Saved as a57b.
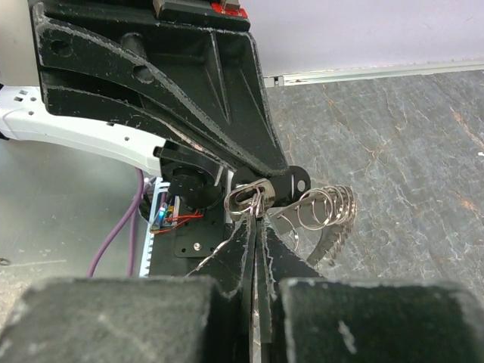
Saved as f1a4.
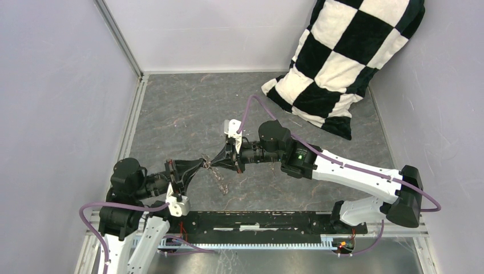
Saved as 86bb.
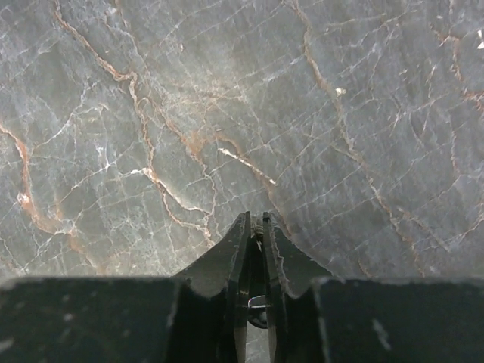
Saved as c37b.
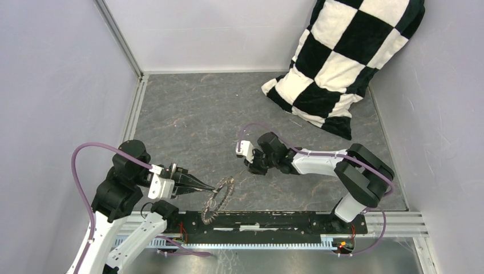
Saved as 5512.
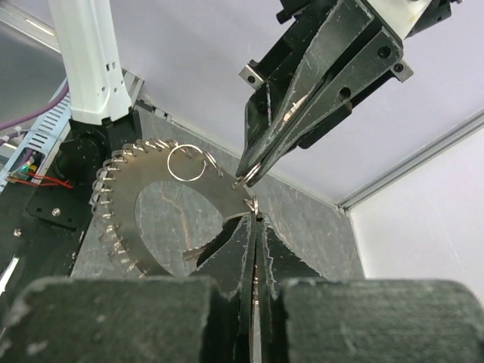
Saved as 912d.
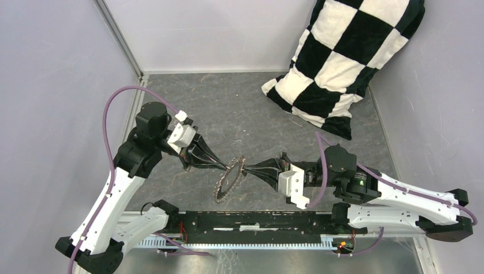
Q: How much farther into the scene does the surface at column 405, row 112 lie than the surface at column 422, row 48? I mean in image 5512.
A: About 13cm.
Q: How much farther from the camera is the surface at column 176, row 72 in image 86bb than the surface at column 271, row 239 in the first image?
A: 6cm.
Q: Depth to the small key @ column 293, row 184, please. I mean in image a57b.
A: About 17cm.
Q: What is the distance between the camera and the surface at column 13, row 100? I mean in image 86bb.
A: About 17cm.
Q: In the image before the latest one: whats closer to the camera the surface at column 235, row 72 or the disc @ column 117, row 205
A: The disc @ column 117, row 205.
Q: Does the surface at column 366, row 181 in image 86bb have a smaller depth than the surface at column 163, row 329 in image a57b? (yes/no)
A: No.
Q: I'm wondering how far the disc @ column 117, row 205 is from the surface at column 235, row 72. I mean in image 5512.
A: About 59cm.
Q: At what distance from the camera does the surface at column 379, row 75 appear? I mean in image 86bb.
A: About 16cm.
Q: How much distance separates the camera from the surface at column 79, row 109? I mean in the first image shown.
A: About 17cm.
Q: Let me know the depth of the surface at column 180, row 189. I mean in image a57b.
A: About 41cm.
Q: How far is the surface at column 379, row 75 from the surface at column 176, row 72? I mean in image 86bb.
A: About 10cm.
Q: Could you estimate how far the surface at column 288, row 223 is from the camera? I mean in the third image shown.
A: About 17cm.
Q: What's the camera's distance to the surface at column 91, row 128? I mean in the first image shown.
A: About 38cm.
